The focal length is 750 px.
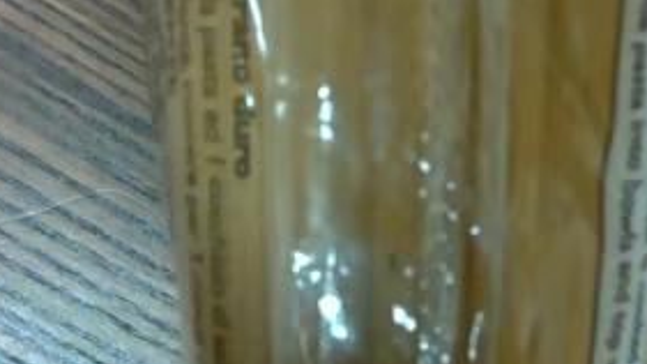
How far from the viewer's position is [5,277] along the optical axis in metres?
0.116

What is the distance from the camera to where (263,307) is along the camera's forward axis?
0.202 ft

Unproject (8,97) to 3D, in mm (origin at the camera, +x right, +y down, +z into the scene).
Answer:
(-44, -12, 111)

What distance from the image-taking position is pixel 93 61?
0.110 meters

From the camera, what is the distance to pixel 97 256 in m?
0.115

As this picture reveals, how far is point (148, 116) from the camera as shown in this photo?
4.36 inches

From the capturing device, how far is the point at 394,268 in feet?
0.194

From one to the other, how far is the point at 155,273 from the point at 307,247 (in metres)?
0.061

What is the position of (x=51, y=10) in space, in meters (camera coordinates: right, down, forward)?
(-0.037, -0.023, 0.108)

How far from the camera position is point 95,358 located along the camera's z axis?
118 millimetres

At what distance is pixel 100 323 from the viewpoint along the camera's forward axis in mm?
117

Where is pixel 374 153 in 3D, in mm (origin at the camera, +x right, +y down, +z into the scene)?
(4, -2, 58)

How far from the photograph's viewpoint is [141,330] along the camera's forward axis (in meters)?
0.117
